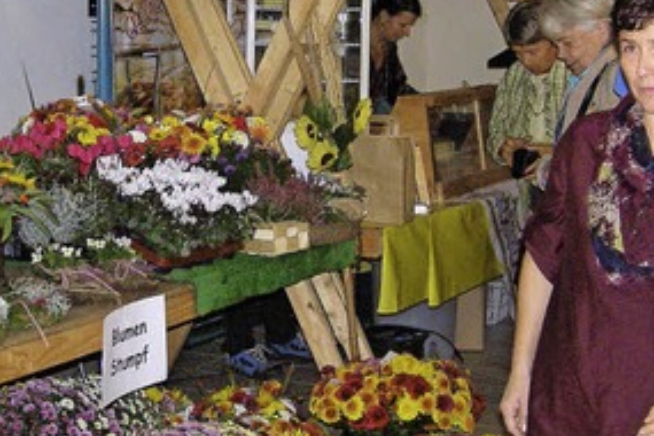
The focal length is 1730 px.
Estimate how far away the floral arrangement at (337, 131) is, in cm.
661.7
